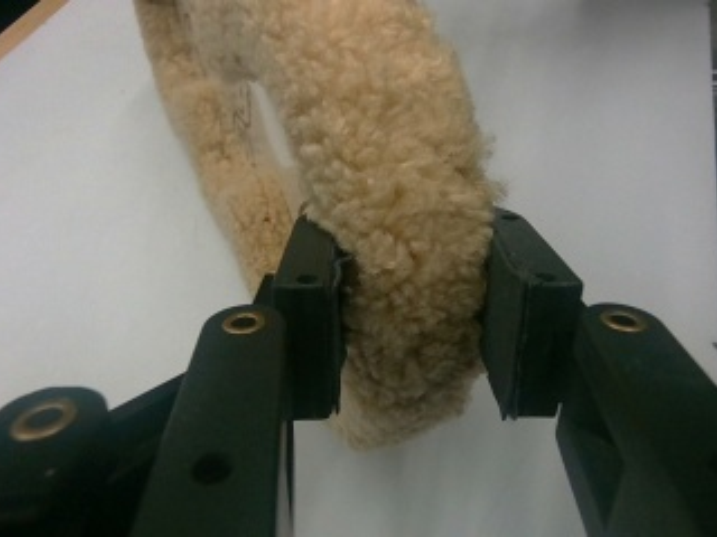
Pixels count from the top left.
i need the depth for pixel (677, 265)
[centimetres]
Somewhere near 17.1cm.

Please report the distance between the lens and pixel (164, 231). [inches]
Looks like 9.7in.

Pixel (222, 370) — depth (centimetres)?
Depth: 6.7cm.

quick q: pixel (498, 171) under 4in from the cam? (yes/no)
No

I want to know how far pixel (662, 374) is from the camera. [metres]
I'd estimate 0.065m.

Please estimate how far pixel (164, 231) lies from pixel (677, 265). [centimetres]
It's about 22.6cm.

